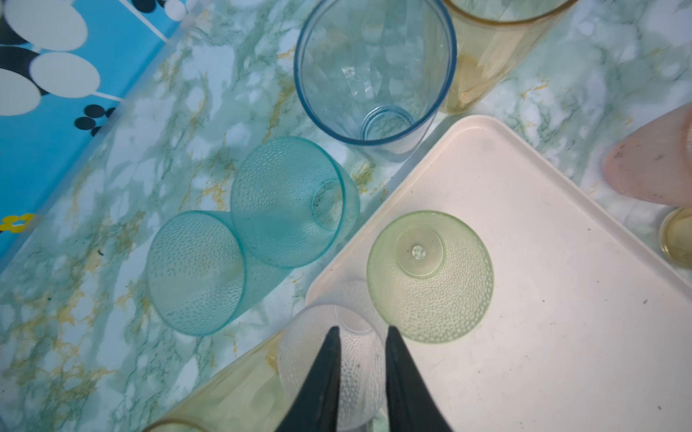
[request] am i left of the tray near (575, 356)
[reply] Yes.
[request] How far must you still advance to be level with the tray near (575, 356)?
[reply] That'd be 7.4 cm.
